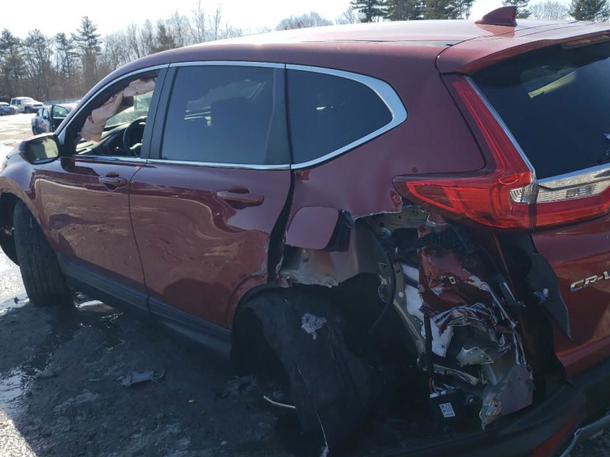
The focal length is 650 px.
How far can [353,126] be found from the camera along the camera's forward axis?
2617 millimetres

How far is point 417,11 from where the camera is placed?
56.2m

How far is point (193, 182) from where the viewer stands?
3.26m

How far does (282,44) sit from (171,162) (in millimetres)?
908

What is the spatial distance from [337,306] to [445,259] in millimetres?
735

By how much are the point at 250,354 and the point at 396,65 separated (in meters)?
1.65

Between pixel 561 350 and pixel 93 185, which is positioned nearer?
pixel 561 350

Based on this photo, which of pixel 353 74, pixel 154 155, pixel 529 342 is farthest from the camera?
pixel 154 155

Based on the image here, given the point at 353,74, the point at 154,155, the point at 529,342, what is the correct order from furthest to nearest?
the point at 154,155 > the point at 353,74 > the point at 529,342

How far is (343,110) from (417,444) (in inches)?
53.0

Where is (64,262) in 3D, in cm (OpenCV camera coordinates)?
(-173, 24, 478)

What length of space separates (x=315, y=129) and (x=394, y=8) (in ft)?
195

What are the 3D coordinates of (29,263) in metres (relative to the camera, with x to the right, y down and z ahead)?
(-2.12, 0.26, 5.13)

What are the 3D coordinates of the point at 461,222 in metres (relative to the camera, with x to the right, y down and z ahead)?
(0.55, -0.02, 2.22)

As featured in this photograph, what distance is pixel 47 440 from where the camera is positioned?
3516mm

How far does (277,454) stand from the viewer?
3.10m

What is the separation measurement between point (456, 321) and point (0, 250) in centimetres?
675

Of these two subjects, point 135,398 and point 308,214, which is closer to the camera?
point 308,214

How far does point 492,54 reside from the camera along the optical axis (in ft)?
7.56

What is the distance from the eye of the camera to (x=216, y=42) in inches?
142

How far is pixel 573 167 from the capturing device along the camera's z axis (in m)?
2.18

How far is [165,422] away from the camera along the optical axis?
3525 millimetres

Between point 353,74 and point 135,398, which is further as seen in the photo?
point 135,398
